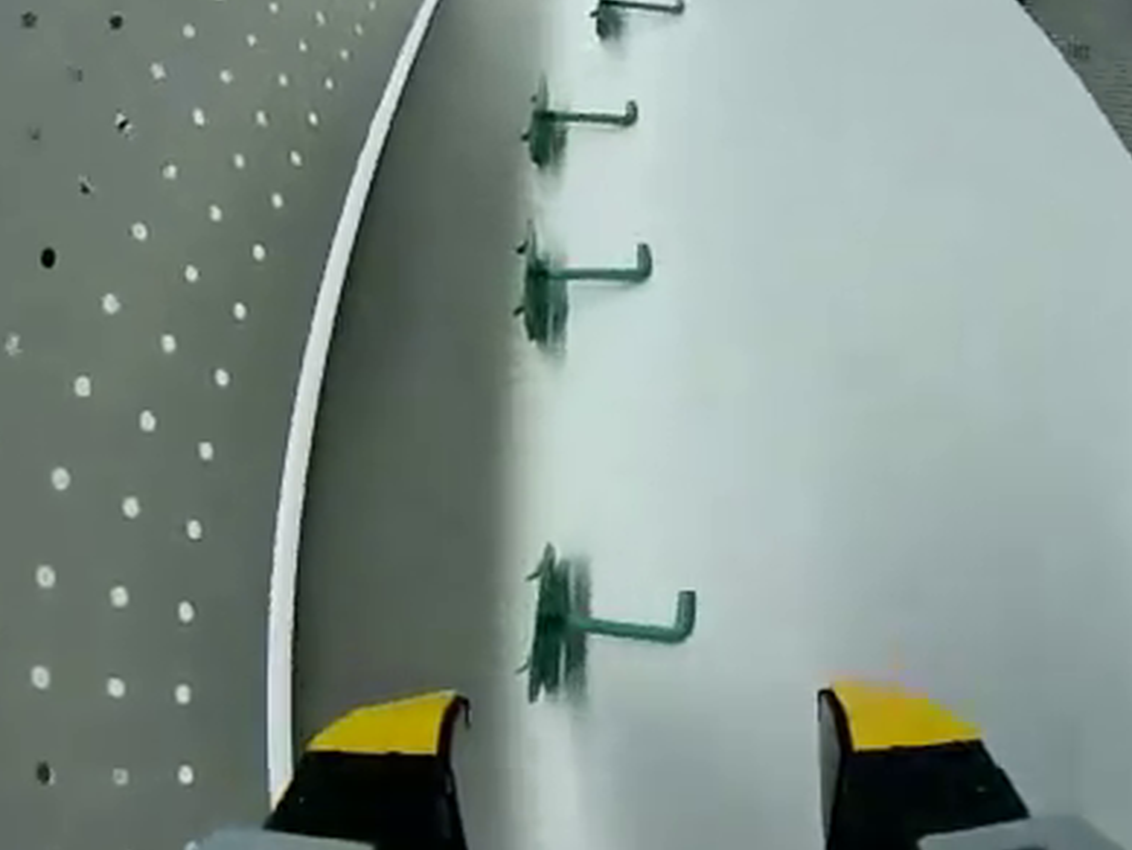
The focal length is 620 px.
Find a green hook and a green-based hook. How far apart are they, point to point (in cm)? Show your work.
Green hook: pixel (609, 10), depth ≈ 27.2 cm
Green-based hook: pixel (563, 627), depth ≈ 16.2 cm
Gap across the image ≈ 26.8 cm
Depth gap = 27.2 − 16.2 = 11.0 cm
Straight-line distance = √(gap across the image² + depth gap²) = √(26.8² + 11.0²) = 29.0 cm
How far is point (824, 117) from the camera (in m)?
0.222
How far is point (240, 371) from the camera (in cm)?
18.0
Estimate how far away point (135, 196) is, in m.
0.130
